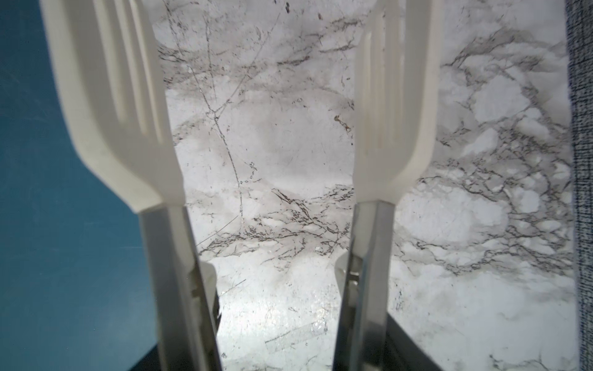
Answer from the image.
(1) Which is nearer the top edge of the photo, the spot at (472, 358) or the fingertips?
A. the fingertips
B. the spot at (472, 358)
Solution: A.
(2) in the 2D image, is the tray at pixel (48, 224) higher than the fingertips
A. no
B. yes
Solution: B.
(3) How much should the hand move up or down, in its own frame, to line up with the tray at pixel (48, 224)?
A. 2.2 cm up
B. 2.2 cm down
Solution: B.
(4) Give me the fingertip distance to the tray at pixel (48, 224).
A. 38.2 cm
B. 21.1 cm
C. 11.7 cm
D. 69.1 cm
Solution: B.
